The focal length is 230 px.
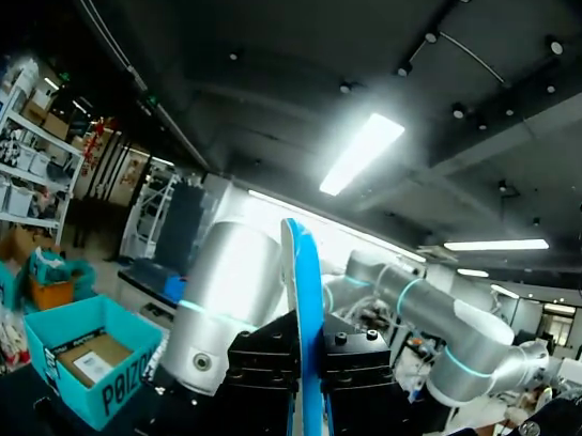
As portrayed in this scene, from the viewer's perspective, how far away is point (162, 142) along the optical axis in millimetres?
3564

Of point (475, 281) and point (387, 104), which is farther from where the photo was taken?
point (475, 281)

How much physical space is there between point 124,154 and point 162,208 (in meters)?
1.242

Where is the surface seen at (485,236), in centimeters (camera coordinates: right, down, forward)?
(347.8, 27.4, 295.7)

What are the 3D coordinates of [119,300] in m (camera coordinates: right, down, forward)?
(-1.250, 0.559, 1.195)

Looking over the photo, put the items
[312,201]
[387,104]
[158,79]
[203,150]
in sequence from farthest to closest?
[312,201]
[203,150]
[158,79]
[387,104]

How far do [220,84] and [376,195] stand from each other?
2.711 m

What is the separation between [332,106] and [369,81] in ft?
1.894

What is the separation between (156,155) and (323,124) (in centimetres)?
296.9

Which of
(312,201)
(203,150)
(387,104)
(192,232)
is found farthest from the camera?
(312,201)

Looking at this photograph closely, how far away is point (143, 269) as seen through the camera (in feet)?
4.454

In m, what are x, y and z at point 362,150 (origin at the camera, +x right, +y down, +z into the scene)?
(0.683, -0.672, 2.069)

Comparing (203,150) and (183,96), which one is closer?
(183,96)

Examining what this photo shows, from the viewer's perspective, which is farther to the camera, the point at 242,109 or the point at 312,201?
the point at 312,201

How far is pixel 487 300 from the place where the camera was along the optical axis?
3767 millimetres

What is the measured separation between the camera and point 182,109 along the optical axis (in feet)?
9.514

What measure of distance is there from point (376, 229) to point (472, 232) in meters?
1.951

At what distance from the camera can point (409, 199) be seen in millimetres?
3189

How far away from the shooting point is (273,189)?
14.207 feet

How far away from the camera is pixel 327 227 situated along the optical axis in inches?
180.52

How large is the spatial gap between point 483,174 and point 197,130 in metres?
4.317

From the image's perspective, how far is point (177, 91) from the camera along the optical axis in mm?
2556

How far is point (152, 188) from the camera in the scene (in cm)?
339.1
